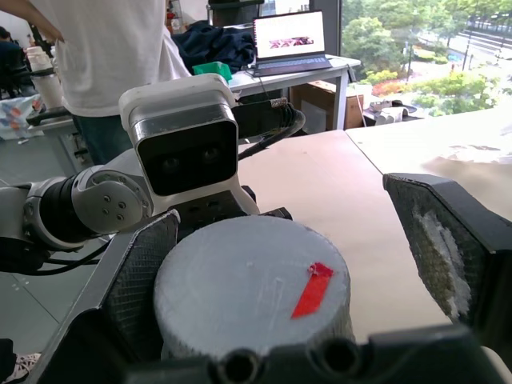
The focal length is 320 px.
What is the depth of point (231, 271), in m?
0.076
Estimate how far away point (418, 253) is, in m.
0.081
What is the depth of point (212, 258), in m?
0.079
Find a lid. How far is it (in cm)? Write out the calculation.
Location: (252, 280)
Edges: (154, 299), (348, 271)
Apparent size = sqrt((348 - 154)^2 + (299 - 271)^2) = 196 px
True size ≈ 4.5 cm
Depth = focal length * true size / apparent size = 320 * 4.5 / 196 = 7.3 cm
